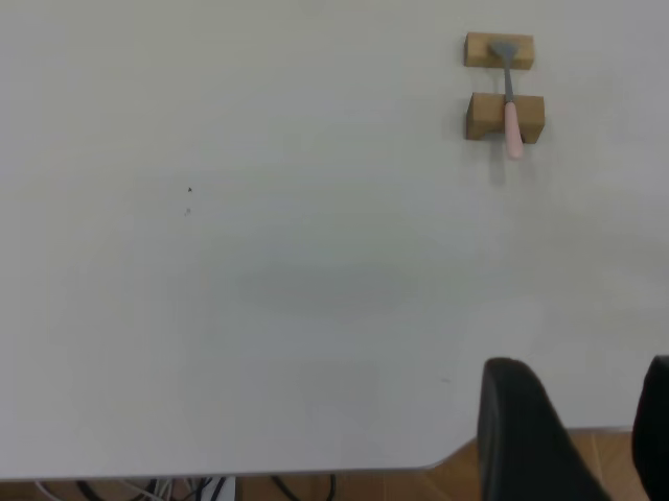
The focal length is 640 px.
> So how far away from us is point (129, 160) in this picture, in cm? No need to be exact. Use a full sentence.
The camera depth at point (129, 160) is 56 cm.
> Estimate how far point (203, 116) lies from point (590, 124) in the physical scene. (Unit: cm) No need to be exact. Use a full sentence.
Point (203, 116) lies at a distance from point (590, 124) of about 35 cm.
> So how far away from us is point (567, 264) in this picture, in cm? No need to be exact. Use a full sentence.
The picture puts point (567, 264) at a depth of 52 cm.
> Say the depth of point (203, 116). (Unit: cm) No need to be exact. Use a full sentence.
The depth of point (203, 116) is 58 cm.
> Does the gap between the lens and point (16, 121) exceed 35 cm? Reply YES or NO.
YES
> From the camera, how far is point (395, 191), in cm? No need to be exact. Use a full sentence.
In this image, the depth of point (395, 191) is roughly 54 cm.
> What's the range from the camera to point (590, 124), in cm? No need to be exact. Use a full sentence.
Point (590, 124) has a depth from the camera of 57 cm.
